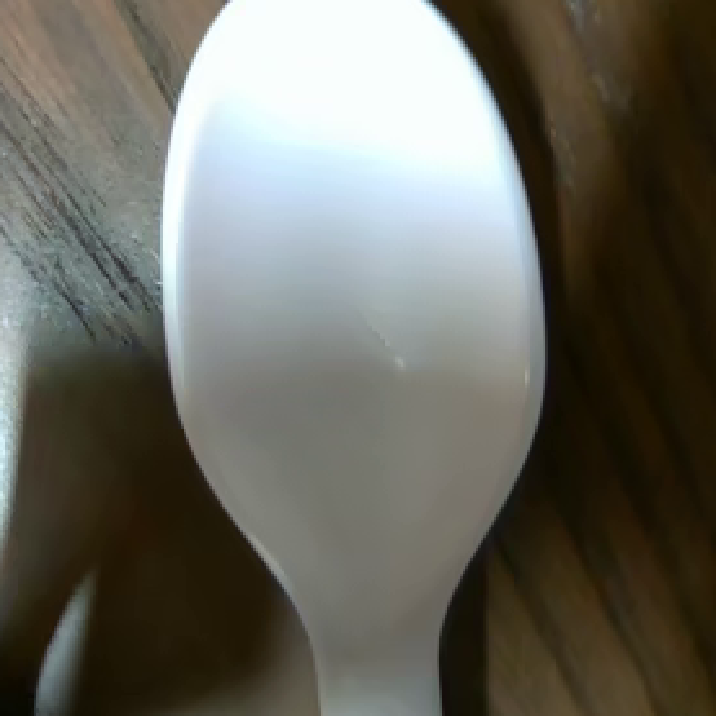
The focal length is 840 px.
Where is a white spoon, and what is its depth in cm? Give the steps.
Pixel: (347, 231)
Endpoints: (189, 439), (528, 439)
Apparent size = 528 - 189 = 339 px
Real size ≈ 3.3 cm
Distance from the camera = focal length × real size / apparent size = 840 × 3.3 / 339 = 8.2 cm
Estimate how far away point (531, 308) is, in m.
0.078
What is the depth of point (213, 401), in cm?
8.1
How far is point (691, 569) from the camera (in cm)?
9.0
